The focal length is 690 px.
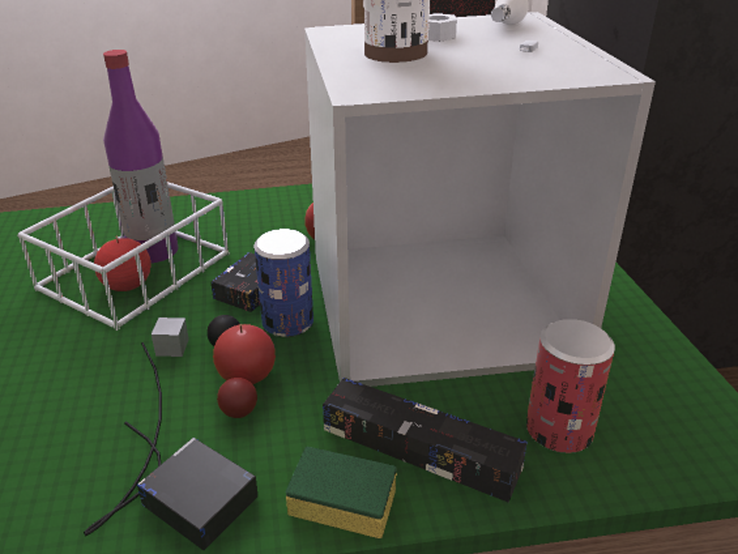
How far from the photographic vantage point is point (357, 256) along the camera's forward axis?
99.9 cm

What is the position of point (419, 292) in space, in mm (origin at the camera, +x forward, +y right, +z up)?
(925, 67, -19)

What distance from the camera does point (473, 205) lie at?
3.317 feet

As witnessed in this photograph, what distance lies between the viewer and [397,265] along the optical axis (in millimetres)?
979

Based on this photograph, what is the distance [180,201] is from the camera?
1.169 meters

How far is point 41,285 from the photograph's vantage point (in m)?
0.945

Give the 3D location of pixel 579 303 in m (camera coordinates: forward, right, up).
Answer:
(0.817, 0.240, -0.030)

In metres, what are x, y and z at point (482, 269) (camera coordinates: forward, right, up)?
(0.970, 0.156, 0.010)

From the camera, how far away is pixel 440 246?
102.3 cm

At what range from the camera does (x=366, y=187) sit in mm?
966

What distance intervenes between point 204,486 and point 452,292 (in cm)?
43.0

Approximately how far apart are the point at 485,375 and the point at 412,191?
30.1 centimetres

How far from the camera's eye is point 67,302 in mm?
907

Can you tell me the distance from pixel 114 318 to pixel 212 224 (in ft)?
0.948

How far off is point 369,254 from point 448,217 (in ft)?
0.418

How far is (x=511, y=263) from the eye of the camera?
984 mm

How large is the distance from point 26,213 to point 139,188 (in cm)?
33.1

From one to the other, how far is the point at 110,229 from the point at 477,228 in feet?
1.902
